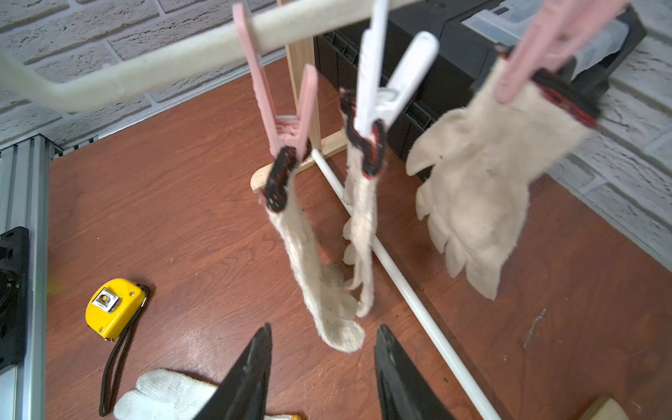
[INFO] fingertip-to-pink clip @ (554, 50) displacement: right 11 centimeters / up 10 centimeters / forward 8 centimeters
[INFO] the white glove @ (169, 396) lateral position vs fingertips: left 16 centimeters
[INFO] end-effector offset to the off-white glove @ (491, 145): right 11 centimeters / up 5 centimeters / forward 10 centimeters
[INFO] up/down move to align with the white glove @ (169, 396) (tool frame): down 19 centimeters
